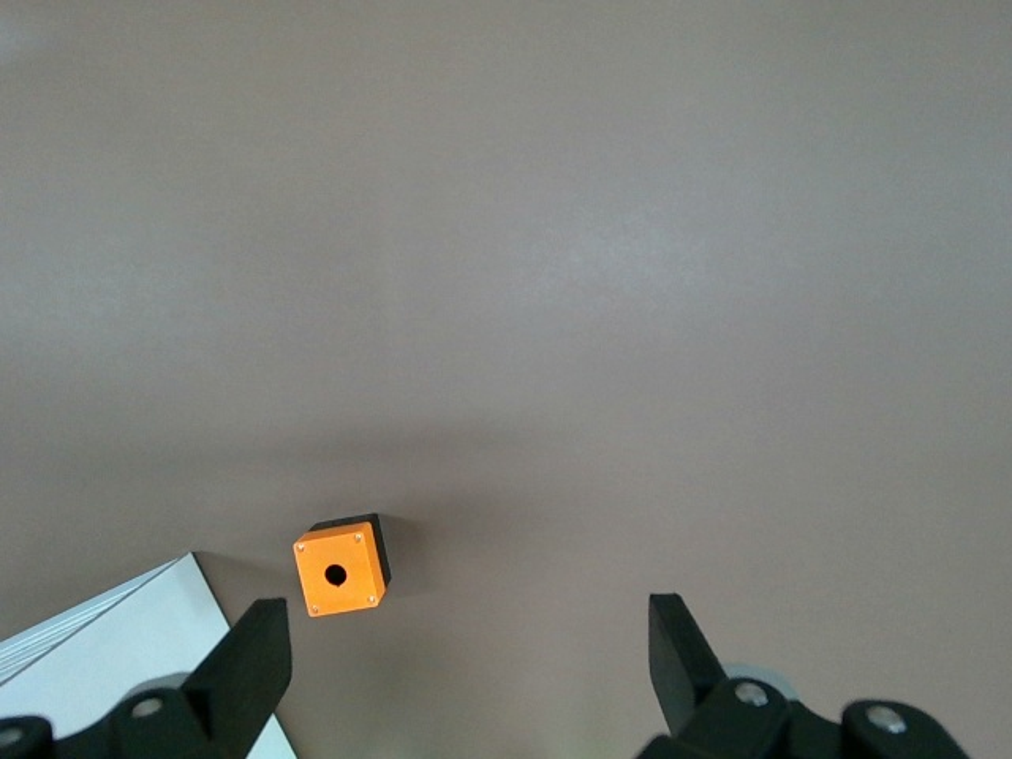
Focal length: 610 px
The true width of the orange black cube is 0.09 m.
